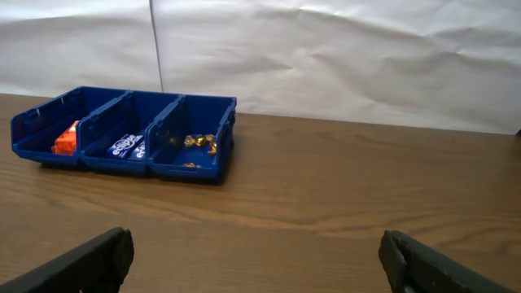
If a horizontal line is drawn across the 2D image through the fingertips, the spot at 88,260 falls below it.
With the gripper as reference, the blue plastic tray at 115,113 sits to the left.
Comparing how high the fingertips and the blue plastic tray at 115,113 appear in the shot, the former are lower.
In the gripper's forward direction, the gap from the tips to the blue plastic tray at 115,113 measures 0.331 m.
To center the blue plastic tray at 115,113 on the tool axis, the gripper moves 0.241 m left and 0.080 m down.
